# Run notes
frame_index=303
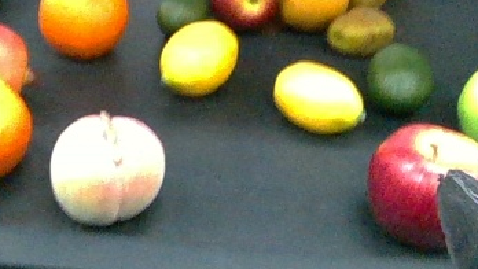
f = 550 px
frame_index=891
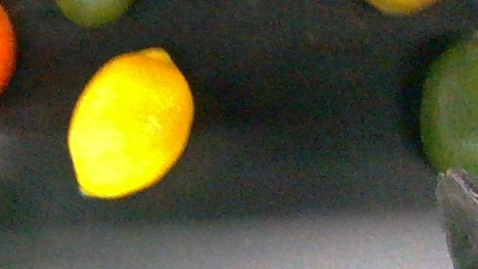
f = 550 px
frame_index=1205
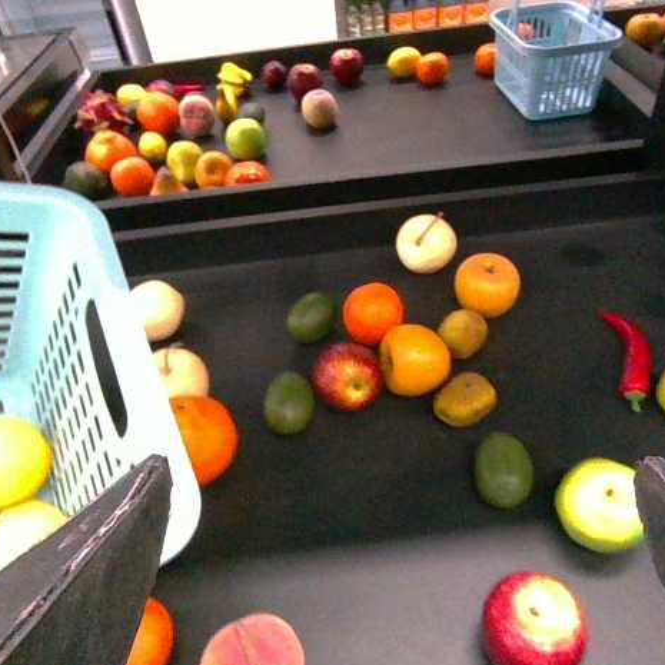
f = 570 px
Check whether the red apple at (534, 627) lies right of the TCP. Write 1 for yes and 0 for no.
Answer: 1
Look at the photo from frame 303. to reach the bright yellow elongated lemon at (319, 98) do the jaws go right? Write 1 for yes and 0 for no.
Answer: 1
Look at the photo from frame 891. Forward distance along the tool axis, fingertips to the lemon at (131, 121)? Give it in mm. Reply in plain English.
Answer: Something like 168 millimetres.
